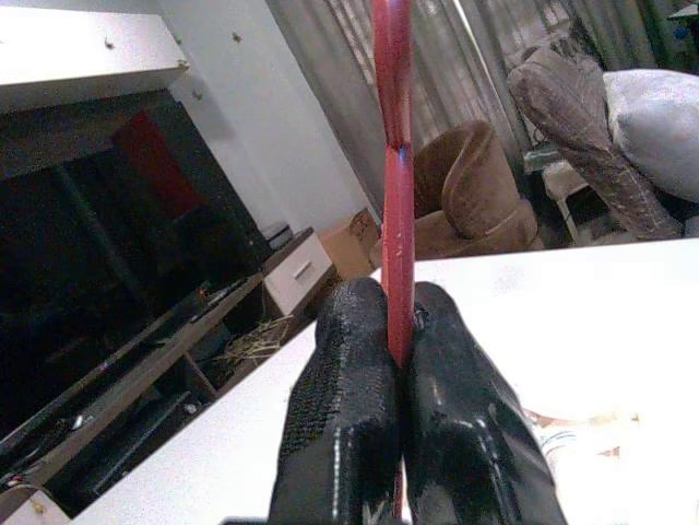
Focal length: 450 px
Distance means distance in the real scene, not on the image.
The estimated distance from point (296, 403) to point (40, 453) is 54.0 inches.
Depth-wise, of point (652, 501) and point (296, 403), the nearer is point (296, 403).
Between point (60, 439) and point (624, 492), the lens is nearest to point (624, 492).
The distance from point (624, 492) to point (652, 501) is 0.4 inches.
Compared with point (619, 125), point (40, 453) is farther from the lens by 14.6 inches.
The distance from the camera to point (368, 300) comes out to 3.2 inches.
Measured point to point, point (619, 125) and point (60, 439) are 56.7 inches apart.
